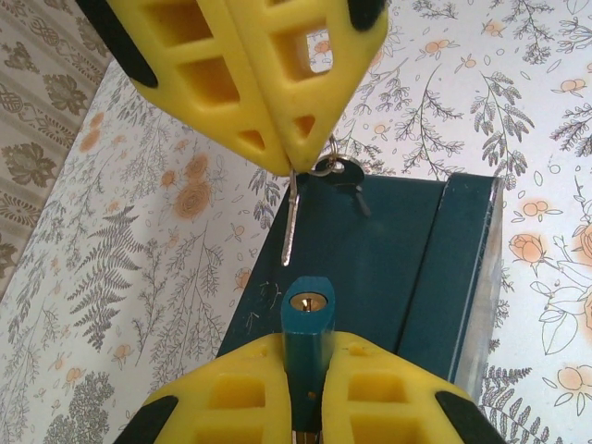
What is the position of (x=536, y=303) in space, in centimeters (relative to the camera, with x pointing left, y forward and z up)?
(-13.8, 20.4, -4.6)

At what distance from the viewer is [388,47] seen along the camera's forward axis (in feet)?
1.147

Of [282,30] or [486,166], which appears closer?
[282,30]

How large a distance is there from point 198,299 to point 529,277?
0.243 metres

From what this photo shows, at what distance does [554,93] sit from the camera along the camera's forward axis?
0.256m

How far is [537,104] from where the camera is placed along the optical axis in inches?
10.17

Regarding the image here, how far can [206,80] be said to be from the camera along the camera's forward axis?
0.257 ft

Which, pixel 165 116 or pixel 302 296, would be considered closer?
pixel 302 296

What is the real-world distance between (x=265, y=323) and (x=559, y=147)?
9.11 inches

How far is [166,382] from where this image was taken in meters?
0.285

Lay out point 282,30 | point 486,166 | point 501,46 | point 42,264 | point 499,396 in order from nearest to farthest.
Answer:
point 282,30 < point 499,396 < point 486,166 < point 501,46 < point 42,264

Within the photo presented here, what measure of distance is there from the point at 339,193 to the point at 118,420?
0.275 m

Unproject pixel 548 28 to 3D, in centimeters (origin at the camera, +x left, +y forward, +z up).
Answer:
(-20.1, 28.3, 15.3)

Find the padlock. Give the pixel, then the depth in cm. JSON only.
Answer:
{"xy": [307, 319], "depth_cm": 7.5}

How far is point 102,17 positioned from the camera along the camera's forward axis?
6.5 centimetres

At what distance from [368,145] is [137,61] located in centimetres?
25.7

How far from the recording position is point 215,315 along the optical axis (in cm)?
29.4

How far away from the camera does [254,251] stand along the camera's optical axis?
30.7 centimetres
